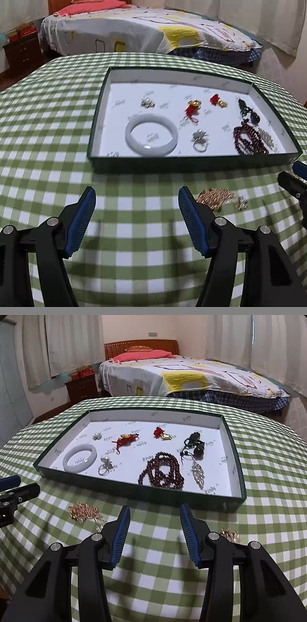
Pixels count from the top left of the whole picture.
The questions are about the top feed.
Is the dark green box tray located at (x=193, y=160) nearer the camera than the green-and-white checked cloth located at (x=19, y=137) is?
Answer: yes
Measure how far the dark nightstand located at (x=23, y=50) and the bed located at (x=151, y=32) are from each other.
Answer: 178.5 cm
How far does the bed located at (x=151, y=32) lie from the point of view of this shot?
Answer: 45.6 cm
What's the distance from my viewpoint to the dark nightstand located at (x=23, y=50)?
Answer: 112.1 cm
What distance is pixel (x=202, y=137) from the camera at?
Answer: 21.7 cm
